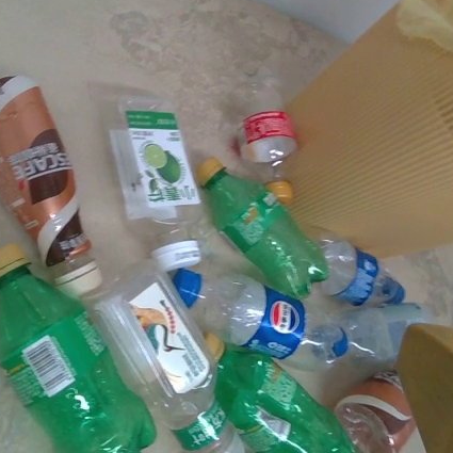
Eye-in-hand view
Which of right or left would make the claim 'the green bottle @ (61,368) isn't on the gripper's ___' the truth, judging by the camera view? Right
If one arm comes in from the left edge of the photo and another from the right, which arm is farther from the brown bottle @ (34,171), left or right? Right
Would cropping away the right half of this picture keep the brown bottle @ (34,171) in view? Yes
